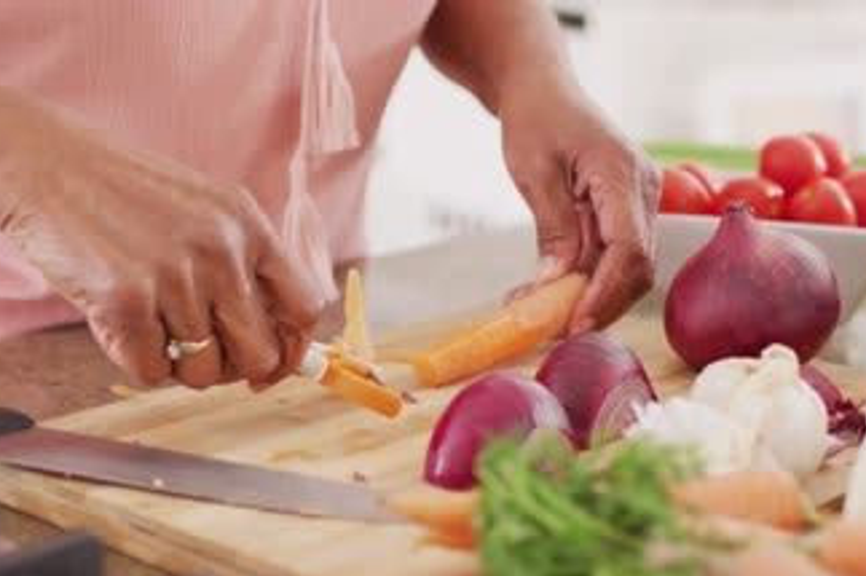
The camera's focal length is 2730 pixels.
distance camera to the white bowl (meters) ... 1.6
depth reading for the kitchen knife (meters) ... 1.3
which nearer the red onion at pixel (752,296) or the red tomato at pixel (754,196) ... red onion
